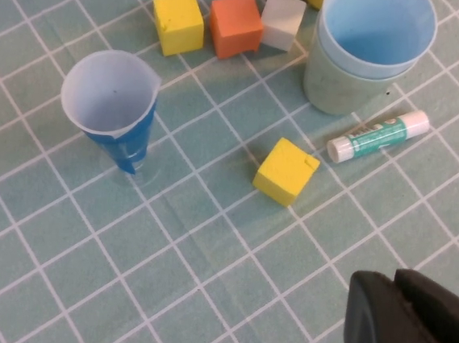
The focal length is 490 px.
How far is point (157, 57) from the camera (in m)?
0.43
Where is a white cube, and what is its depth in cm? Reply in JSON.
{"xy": [281, 18], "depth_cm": 41.5}
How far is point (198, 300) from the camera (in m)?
0.38
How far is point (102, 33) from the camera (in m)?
0.44
